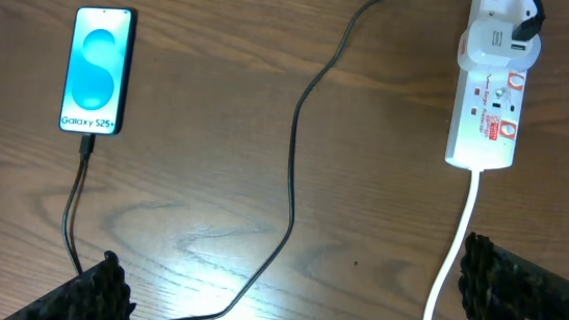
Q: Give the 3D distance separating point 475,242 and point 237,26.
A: 15.1 in
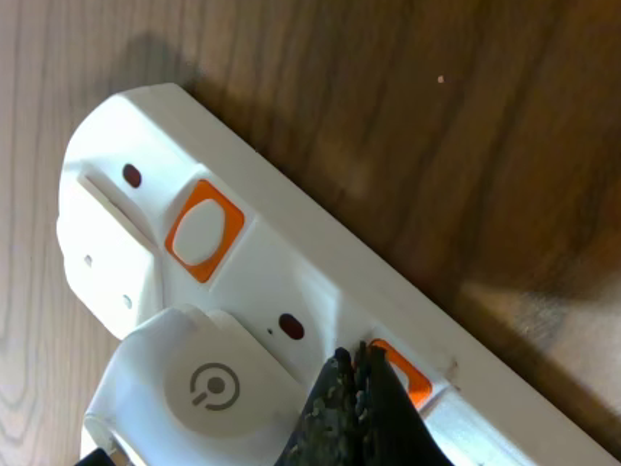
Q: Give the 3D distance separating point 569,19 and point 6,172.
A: 9.7 in
